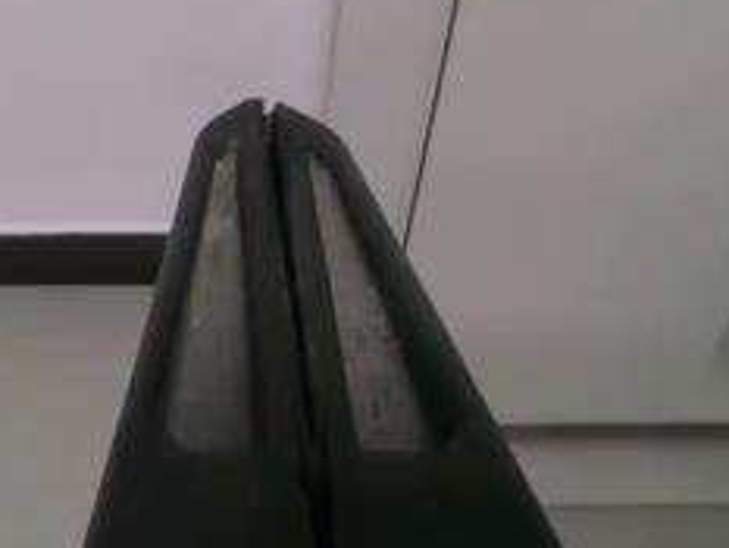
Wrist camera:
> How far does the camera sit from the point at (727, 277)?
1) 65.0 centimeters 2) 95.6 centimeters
1
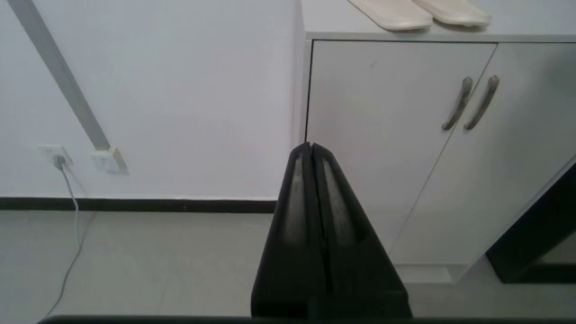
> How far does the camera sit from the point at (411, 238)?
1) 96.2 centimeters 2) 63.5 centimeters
2
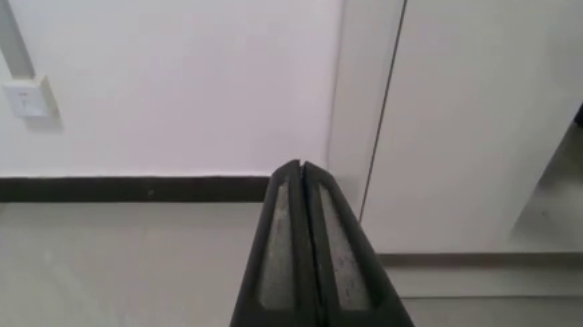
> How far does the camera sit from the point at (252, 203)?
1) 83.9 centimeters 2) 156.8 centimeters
1
